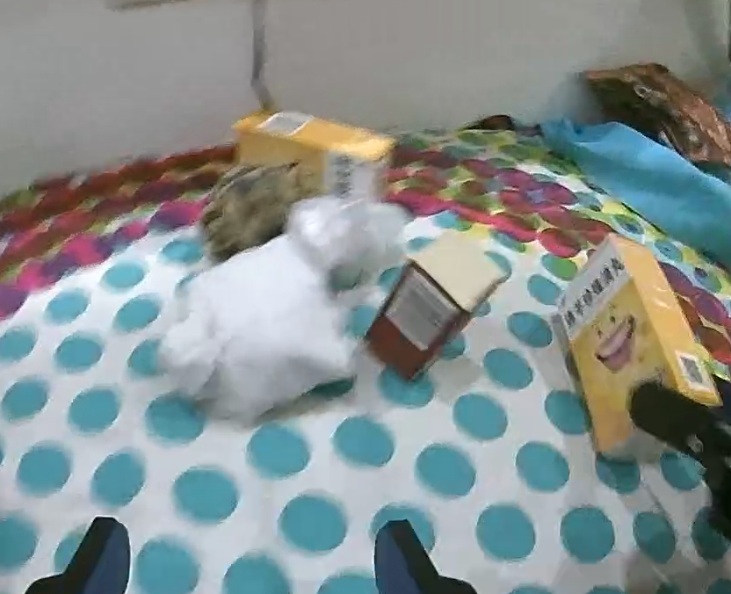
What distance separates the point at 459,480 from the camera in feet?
0.66

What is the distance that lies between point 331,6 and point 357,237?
20.1 cm

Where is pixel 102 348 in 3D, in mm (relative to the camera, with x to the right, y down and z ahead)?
(-122, 22, 229)

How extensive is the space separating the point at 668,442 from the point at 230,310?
0.556 ft

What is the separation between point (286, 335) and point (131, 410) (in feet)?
0.25

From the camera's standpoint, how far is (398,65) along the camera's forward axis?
1.278 feet

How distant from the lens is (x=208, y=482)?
0.19 meters

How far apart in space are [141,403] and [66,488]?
49 mm

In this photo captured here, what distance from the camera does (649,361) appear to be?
0.638 feet

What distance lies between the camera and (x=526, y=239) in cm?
32.8

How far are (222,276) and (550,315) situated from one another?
0.570 ft

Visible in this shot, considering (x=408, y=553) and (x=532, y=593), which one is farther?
(x=532, y=593)

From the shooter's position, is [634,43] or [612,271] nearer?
[612,271]

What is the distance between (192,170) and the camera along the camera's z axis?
350mm

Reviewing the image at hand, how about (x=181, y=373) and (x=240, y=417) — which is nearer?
(x=181, y=373)

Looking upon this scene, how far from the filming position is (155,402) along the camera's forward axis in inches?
8.26

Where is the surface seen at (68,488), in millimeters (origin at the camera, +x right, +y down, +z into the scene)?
(-114, 73, 175)

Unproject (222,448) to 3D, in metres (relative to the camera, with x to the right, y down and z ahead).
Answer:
(-0.055, 0.059, 0.199)

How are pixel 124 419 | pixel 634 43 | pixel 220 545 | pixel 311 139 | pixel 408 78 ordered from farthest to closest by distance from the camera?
pixel 634 43 → pixel 408 78 → pixel 311 139 → pixel 124 419 → pixel 220 545

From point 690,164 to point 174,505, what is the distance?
395 millimetres

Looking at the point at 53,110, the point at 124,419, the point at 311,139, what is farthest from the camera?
the point at 53,110

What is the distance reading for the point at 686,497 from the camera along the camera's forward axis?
0.20 m

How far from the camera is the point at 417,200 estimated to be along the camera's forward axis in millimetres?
341
